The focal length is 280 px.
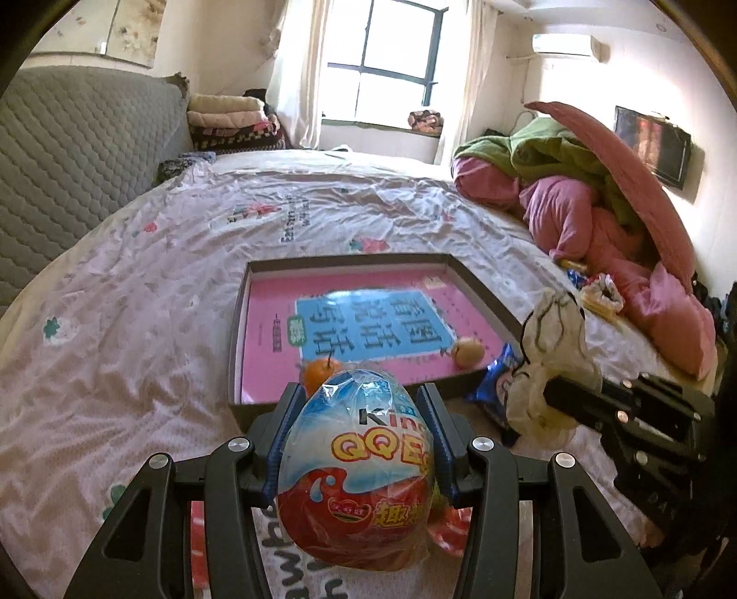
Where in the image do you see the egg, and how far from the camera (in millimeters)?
(357, 466), 69 millimeters

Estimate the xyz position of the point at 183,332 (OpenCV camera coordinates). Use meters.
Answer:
(-0.201, 0.018, 0.270)

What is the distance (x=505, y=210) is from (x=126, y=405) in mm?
1106

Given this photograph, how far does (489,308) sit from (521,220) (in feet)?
2.231

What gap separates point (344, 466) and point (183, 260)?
1.440 feet

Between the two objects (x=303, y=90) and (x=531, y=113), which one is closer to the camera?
(x=303, y=90)

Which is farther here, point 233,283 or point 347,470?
point 233,283

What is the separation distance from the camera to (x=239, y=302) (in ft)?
0.954

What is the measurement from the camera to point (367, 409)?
0.083 metres

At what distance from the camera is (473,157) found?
919mm

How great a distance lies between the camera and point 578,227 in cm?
53.8

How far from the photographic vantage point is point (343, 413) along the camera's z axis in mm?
81

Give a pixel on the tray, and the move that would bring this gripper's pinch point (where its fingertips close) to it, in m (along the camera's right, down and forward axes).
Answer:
[237,331], offset (-0.126, -0.019, 0.132)

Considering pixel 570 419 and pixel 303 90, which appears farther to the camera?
pixel 303 90

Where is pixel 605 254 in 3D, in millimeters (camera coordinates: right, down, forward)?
(592, -153, 498)

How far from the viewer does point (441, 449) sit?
8.1 cm

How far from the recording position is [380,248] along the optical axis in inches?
19.59

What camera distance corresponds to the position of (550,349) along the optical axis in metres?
0.134

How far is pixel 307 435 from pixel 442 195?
0.868 meters
